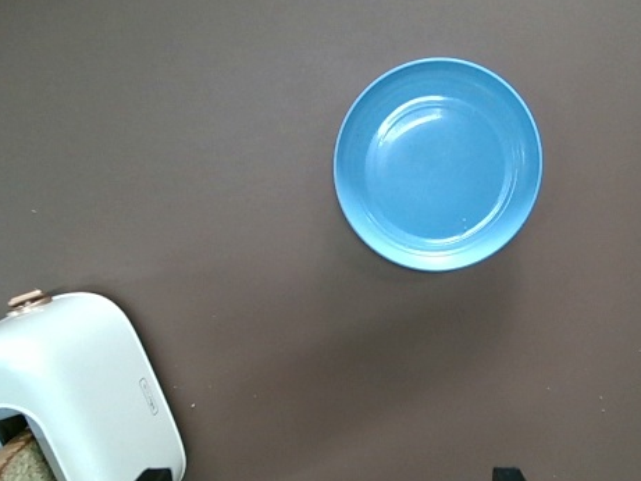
Q1. Using clock directions with 12 straight ahead, is the toaster nearer 3 o'clock or 9 o'clock for someone in front of the camera facing it?
A1. 3 o'clock

Q2. If the toaster slid sideways at a constant speed, which way, right or left, would get it out of the photo later?
A2. right

